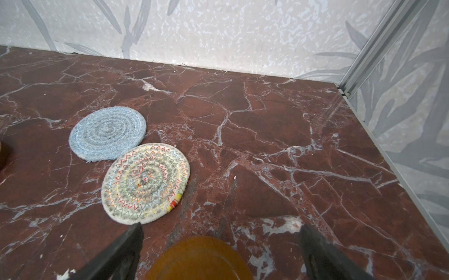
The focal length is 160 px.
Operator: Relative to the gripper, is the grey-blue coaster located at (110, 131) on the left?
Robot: Yes.
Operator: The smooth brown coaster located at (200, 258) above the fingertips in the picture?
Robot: No.
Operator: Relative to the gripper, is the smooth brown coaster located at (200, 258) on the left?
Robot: Yes.
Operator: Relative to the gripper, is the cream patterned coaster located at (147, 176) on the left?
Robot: Yes.
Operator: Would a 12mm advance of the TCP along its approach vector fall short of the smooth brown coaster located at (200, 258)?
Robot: Yes.
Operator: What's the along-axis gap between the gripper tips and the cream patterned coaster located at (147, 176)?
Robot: Approximately 10.3cm.
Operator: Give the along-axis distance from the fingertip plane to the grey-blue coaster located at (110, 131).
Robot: 16.6cm or so.
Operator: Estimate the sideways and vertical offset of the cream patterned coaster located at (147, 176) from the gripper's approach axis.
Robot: The gripper should go 9.0cm to the left and 4.3cm down.
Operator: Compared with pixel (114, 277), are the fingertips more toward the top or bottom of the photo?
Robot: The fingertips are nearer the top of the photo than pixel (114, 277).
